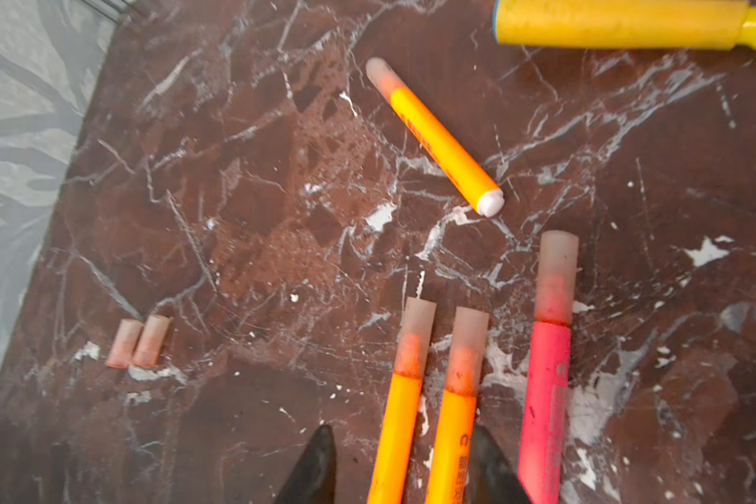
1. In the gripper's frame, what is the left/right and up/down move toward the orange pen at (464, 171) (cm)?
right: 3.7, up: 1.4
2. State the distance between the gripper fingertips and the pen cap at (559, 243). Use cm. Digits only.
11.2
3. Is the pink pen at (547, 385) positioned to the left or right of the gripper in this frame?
right
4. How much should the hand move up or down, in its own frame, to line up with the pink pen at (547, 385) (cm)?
down: 4.0
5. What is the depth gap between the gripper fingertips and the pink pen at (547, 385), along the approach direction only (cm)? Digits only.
5.1
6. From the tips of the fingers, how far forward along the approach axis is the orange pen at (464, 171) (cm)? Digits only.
13.1
